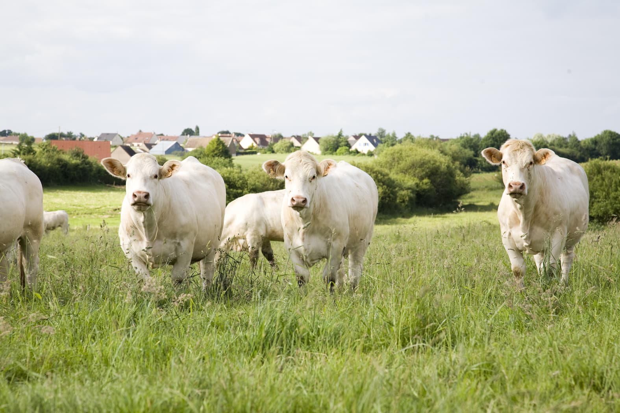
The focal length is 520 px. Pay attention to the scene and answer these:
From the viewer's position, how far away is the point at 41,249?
1081 centimetres

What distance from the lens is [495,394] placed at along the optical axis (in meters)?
2.92

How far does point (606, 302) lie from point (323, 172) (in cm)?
347

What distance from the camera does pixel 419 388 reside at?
306 centimetres

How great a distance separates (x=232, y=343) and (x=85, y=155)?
51.1 m

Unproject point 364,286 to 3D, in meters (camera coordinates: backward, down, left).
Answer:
(-6.05, 0.93, -0.63)

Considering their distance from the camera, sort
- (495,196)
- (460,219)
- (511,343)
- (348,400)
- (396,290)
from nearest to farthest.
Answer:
(348,400), (511,343), (396,290), (460,219), (495,196)

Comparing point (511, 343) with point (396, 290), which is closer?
point (511, 343)

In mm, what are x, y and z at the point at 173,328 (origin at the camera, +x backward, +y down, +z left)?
(-4289, 1005, 1126)

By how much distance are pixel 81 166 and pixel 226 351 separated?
48.8m

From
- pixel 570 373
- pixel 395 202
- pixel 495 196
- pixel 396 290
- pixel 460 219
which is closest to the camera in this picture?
pixel 570 373

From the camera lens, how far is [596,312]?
4.97 m

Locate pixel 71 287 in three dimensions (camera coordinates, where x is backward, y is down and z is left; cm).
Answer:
(-529, 82, 243)

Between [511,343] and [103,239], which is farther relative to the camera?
[103,239]

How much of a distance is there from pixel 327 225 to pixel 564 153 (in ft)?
269

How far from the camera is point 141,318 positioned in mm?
4316

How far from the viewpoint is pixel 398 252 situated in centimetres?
788

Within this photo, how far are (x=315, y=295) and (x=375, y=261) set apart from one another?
267cm

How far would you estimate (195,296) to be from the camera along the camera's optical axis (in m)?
5.49

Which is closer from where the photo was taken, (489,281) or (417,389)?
(417,389)

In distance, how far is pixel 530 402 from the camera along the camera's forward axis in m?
2.94

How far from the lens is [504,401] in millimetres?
2887

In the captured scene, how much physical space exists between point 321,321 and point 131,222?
3.16 metres
